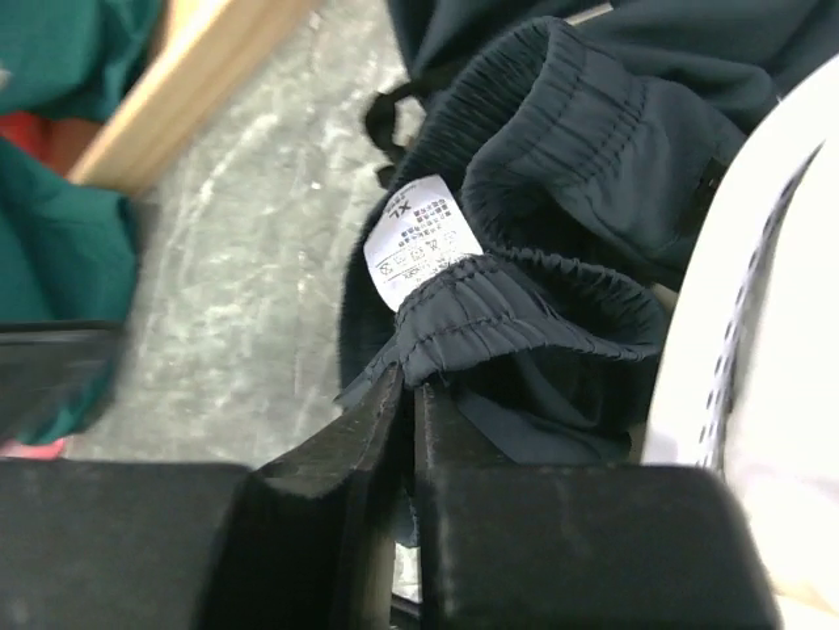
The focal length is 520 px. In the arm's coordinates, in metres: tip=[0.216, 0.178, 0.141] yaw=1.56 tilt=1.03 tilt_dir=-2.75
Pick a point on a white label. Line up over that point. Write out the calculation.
White label: at (417, 239)
Where the gripper would land: (566, 357)
Offset right in the image ≈ -0.013 m
Offset up in the image ≈ 0.045 m
Image right, in the arm's axes = (cos(yaw), sin(yaw)) = (cos(1.56), sin(1.56)) = (0.011, 1.000)
Image up, in the arm's axes = (-sin(yaw), cos(yaw)) = (-1.000, 0.011)
Move = offset right × image right + offset up × image up = -0.013 × (0.011, 1.000) + 0.045 × (-1.000, 0.011) = (-0.045, -0.013) m
Goal = tip + move = (0.216, 0.178) + (-0.045, -0.013) = (0.171, 0.165) m
Length of the move = √((-0.045)² + (-0.013)²) = 0.047 m
Already lined up (within 0.02 m)? 0.047 ≥ 0.02, so no
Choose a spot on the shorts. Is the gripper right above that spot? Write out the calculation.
Shorts: at (577, 158)
Where the gripper would land: (566, 357)
Offset right in the image ≈ 0.037 m
Offset up in the image ≈ 0.068 m
Image right, in the arm's axes = (cos(yaw), sin(yaw)) = (cos(1.56), sin(1.56)) = (0.011, 1.000)
Image up, in the arm's axes = (-sin(yaw), cos(yaw)) = (-1.000, 0.011)
Move = offset right × image right + offset up × image up = 0.037 × (0.011, 1.000) + 0.068 × (-1.000, 0.011) = (-0.068, 0.038) m
Goal = tip + move = (0.216, 0.178) + (-0.068, 0.038) = (0.148, 0.216) m
Length of the move = √((-0.068)² + 0.038²) = 0.078 m
Lined up (within 0.02 m)? 0.078 ≥ 0.02, so no
